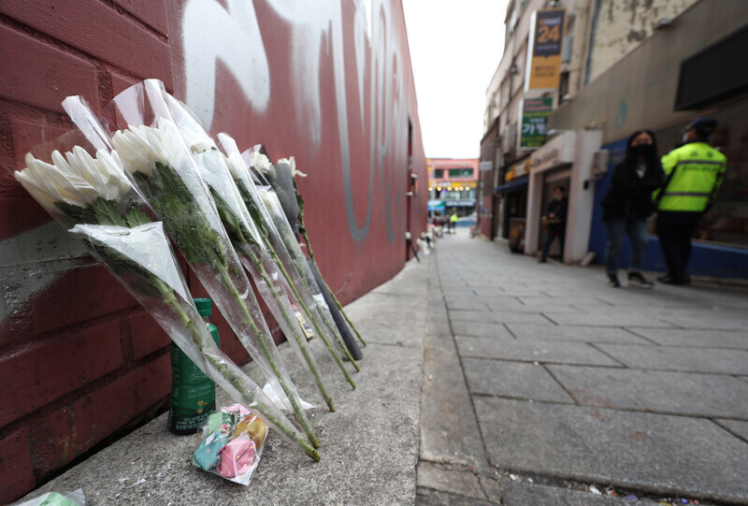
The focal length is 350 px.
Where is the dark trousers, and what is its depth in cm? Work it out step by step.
Position in the image: (676, 239)
Opposite edges: (676, 279), (677, 211)
Apparent size = √((677 − 676)² + (279 − 211)²) = 68 px
Actual size ≈ 73.4 cm
Distance = focal length × actual size ÷ apparent size = 350 × 73.4 ÷ 68 = 377.8 cm
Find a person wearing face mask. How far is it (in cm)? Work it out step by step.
Position in the image: (687, 195)
Opposite edges: (667, 282), (704, 118)
Apparent size = √((704 − 667)² + (282 − 118)²) = 168 px
Actual size ≈ 173.3 cm
Distance = focal length × actual size ÷ apparent size = 350 × 173.3 ÷ 168 = 361.0 cm
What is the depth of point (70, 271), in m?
0.912
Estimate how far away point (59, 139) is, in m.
0.856
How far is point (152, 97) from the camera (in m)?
0.932
